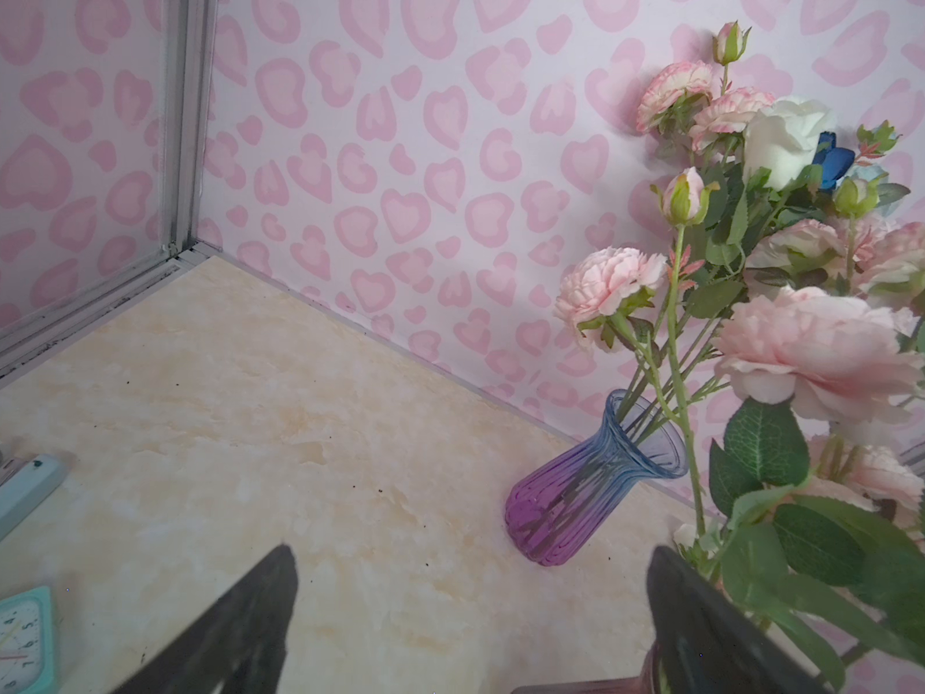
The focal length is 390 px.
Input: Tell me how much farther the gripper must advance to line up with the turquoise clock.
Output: Roughly 7.9 cm.
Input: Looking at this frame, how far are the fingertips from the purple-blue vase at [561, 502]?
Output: Roughly 40.0 cm.
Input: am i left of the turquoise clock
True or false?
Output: False.
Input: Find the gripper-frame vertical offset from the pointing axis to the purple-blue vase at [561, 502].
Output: Down by 27.1 cm.
